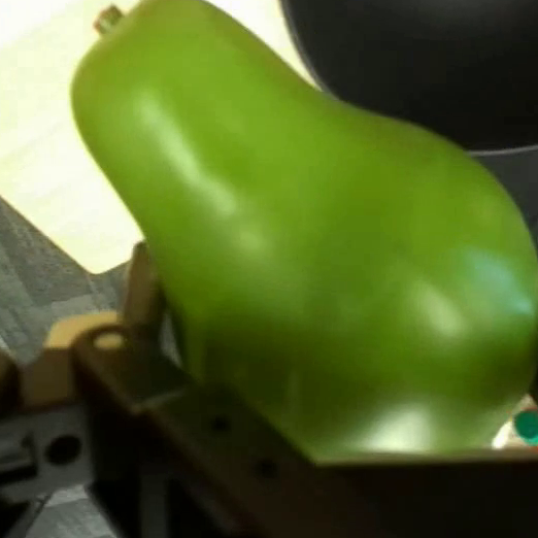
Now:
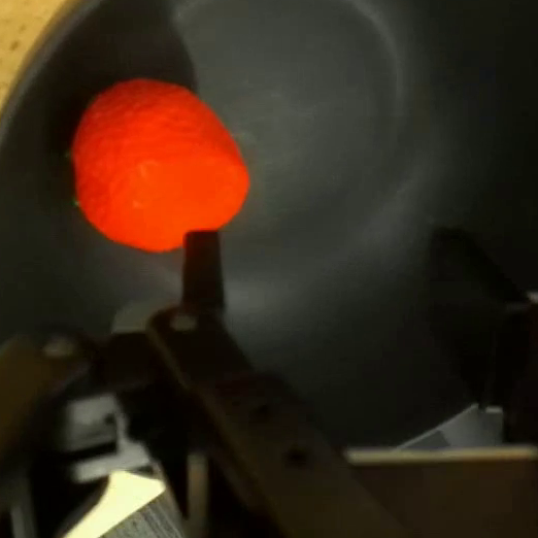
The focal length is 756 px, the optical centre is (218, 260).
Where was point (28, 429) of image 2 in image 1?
on the gripper
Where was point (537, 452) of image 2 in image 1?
on the gripper
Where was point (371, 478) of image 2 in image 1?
on the gripper
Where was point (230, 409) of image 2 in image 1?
on the gripper
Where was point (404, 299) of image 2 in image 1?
out of view
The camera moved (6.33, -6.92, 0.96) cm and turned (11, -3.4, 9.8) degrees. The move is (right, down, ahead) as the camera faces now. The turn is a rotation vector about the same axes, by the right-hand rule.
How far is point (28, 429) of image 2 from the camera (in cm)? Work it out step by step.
Match in image 1: it moves with the camera, so can't triangulate
Estimated depth ~ 9.9 cm
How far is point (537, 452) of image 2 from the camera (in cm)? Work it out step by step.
Match in image 1: it moves with the camera, so can't triangulate
Estimated depth ~ 9.4 cm
